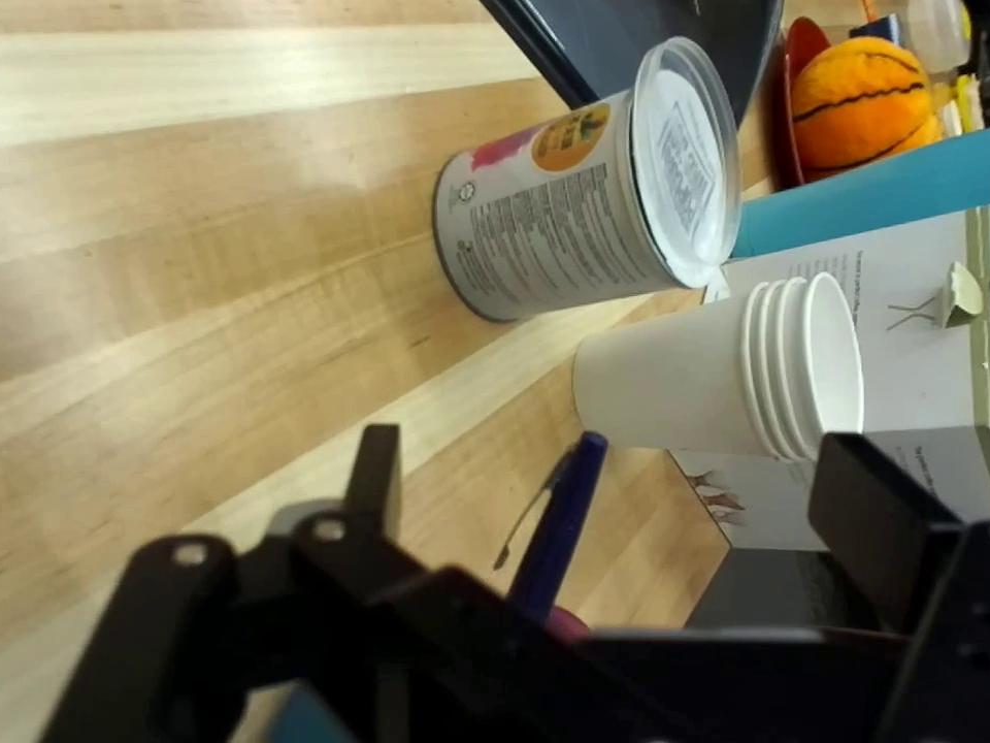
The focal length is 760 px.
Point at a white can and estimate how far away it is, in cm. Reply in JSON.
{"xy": [589, 204], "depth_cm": 25.0}
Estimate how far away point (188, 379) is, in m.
0.21
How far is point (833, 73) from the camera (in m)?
0.62
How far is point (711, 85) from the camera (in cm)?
27.8
